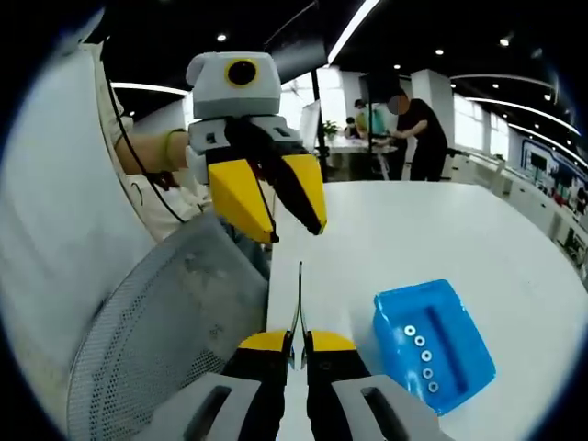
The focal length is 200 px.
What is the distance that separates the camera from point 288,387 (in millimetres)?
172

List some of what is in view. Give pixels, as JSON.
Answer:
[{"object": "blue container", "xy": [464, 344]}, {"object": "tweezers", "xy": [298, 294]}]

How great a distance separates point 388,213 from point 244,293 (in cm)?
43.0

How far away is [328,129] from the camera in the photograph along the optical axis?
2774mm

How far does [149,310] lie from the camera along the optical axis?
148 mm

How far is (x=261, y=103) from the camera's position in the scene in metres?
0.13

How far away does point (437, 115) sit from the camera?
2.37 meters

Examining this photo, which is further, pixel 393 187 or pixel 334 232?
pixel 393 187

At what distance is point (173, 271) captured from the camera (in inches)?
7.43

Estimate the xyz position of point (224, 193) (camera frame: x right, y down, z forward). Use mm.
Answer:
(-34, -20, 85)

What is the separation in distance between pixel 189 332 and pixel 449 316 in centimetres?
32.8

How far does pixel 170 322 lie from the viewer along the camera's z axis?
0.16 meters

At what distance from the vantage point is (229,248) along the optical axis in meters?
0.28

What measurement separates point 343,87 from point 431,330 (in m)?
4.72

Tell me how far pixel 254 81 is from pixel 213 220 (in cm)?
20.2

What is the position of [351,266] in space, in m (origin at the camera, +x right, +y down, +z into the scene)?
(0.099, 0.056, 0.339)

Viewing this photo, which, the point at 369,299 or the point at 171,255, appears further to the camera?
the point at 369,299

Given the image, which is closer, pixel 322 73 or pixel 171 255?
pixel 171 255
